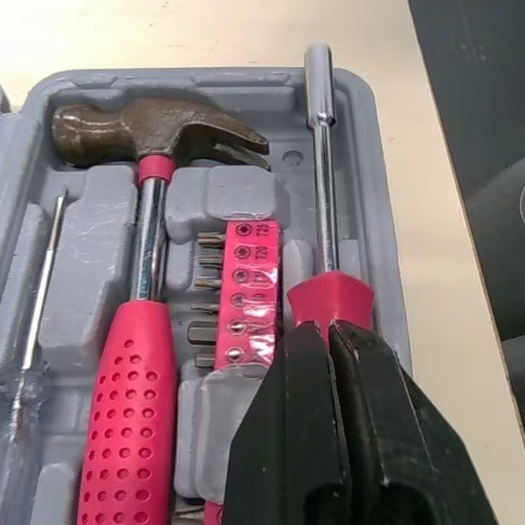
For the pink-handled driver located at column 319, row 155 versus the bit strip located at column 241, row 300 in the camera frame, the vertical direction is up.
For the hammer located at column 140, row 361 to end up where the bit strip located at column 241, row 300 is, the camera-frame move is 1.0 inches right, 0.6 inches up and 0.4 inches forward.
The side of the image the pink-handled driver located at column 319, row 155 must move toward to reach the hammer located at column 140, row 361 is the left.
